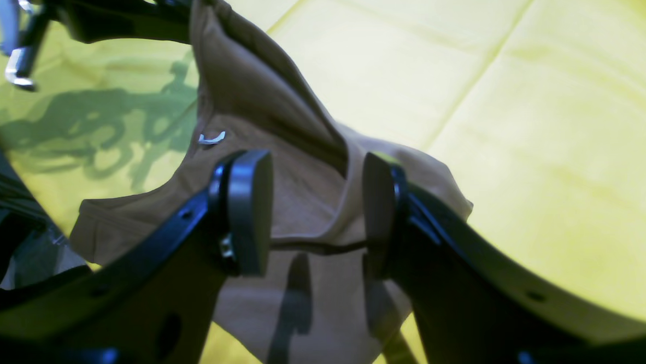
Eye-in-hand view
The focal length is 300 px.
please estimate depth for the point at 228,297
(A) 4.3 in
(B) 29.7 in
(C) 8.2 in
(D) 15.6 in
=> C
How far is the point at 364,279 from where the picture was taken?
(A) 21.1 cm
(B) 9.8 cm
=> A
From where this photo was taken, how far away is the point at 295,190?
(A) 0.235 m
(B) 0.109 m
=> A
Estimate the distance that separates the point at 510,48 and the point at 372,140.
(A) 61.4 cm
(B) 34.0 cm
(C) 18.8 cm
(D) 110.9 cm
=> C
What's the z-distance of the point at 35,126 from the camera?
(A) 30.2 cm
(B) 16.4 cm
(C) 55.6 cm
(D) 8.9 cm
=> A
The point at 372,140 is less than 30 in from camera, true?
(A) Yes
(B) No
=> A
